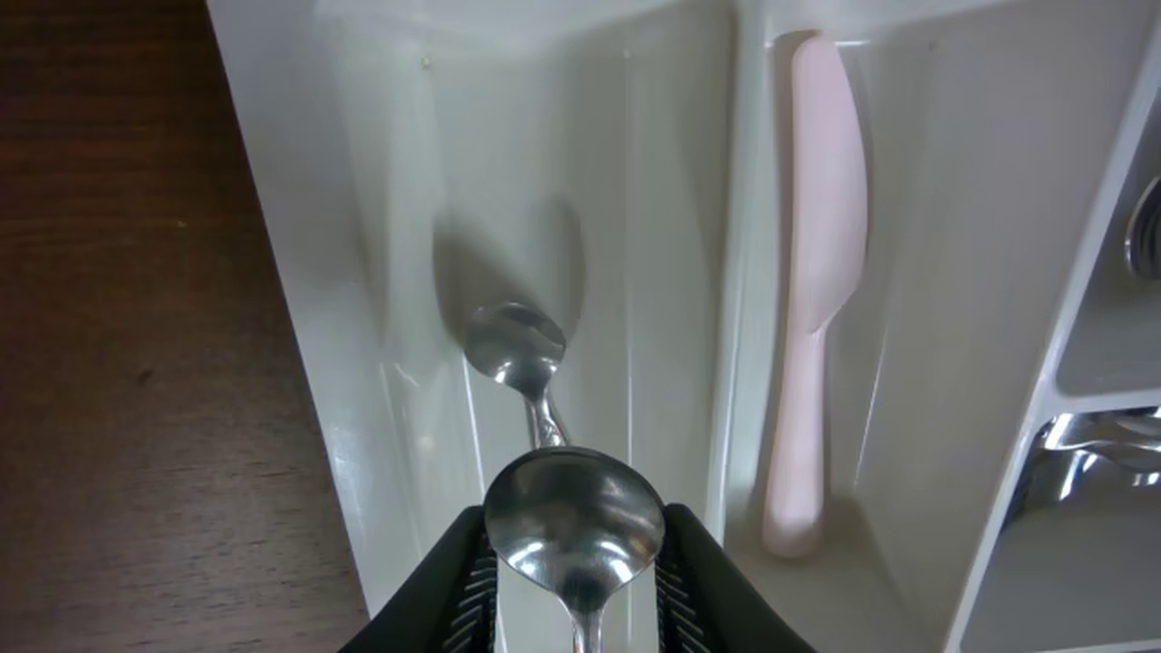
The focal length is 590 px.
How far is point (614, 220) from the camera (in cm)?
16.3
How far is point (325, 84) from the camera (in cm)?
11.2
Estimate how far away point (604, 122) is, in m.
0.152
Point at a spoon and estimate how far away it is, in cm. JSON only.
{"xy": [574, 523], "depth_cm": 8.8}
